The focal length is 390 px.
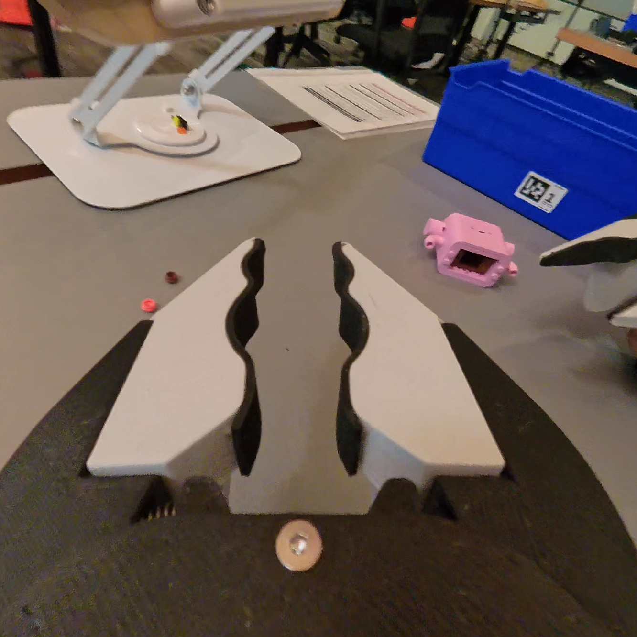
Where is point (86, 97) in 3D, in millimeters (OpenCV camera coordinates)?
(-174, -167, 266)

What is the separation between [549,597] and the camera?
0.050 metres

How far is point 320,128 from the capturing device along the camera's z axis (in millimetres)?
455

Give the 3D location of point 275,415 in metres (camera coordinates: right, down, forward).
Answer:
(-0.023, 0.048, 0.202)

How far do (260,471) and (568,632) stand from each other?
150mm

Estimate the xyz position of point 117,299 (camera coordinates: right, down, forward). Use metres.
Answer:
(-0.118, -0.013, 0.220)

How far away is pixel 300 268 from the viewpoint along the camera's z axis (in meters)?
0.280

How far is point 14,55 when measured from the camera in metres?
1.775

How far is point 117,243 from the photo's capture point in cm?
24.9

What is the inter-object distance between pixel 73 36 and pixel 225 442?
3029 millimetres

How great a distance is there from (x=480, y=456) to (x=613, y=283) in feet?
0.786

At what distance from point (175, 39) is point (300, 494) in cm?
23.7

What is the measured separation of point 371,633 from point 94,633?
0.031 meters

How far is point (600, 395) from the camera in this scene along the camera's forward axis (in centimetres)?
27.3

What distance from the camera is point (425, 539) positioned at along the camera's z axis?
54mm

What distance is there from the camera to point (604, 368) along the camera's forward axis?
0.960 ft

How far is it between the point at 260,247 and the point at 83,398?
7.3cm

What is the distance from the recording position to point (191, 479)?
0.066 metres
